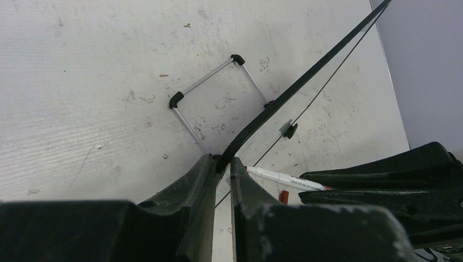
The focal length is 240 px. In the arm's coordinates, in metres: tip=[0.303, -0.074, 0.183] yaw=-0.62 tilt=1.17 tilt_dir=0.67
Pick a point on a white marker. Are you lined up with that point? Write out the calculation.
White marker: at (288, 180)
Spot straight below the gripper: (148, 170)
Offset right in the picture: about 0.078 m
Offset up in the picture: about -0.011 m
Picture right, in the arm's axes = (cos(yaw), sin(yaw)) = (cos(-0.62), sin(-0.62)) = (0.814, -0.581)
Picture up, in the arm's axes = (-sin(yaw), cos(yaw)) = (0.581, 0.814)
Move = offset right * picture right + offset up * picture up = 0.078 * (0.814, -0.581) + (-0.011) * (0.581, 0.814) = (0.057, -0.054) m
Goal = tip + move = (0.303, -0.074) + (0.057, -0.054) = (0.360, -0.128) m
Distance to move = sqrt(0.057^2 + (-0.054)^2) = 0.079 m
Lined up (within 0.02 m)? 0.079 >= 0.02, so no
